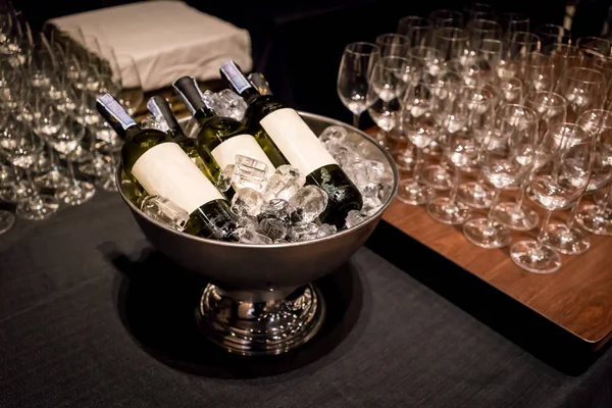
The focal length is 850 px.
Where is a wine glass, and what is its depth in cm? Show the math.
Pixel: (555, 189)
Endpoints: (530, 271), (574, 124)
Apparent span = √((574 - 530)² + (271 - 124)²) = 153 px
Physical span ≈ 23.2 cm
Distance from the camera = focal length × physical span / apparent span = 850 × 23.2 / 153 = 128.9 cm
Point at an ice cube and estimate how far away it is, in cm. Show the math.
Pixel: (164, 211)
Endpoints: (141, 200), (186, 222)
Apparent span = √((186 - 141)² + (222 - 200)²) = 50 px
Physical span ≈ 6.3 cm
Distance from the camera = focal length × physical span / apparent span = 850 × 6.3 / 50 = 107.1 cm
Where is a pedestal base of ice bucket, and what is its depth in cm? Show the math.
Pixel: (260, 319)
Endpoints: (198, 320), (323, 317)
Apparent span = √((323 - 198)² + (320 - 317)²) = 125 px
Physical span ≈ 17.8 cm
Distance from the camera = focal length × physical span / apparent span = 850 × 17.8 / 125 = 121.0 cm
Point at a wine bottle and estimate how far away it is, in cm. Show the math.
Pixel: (296, 146)
Endpoints: (222, 64), (353, 209)
Apparent span = √((353 - 222)² + (209 - 64)²) = 195 px
Physical span ≈ 26.1 cm
Distance from the camera = focal length × physical span / apparent span = 850 × 26.1 / 195 = 113.8 cm
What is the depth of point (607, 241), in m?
1.386
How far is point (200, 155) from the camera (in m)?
1.179
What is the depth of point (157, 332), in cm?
121.3
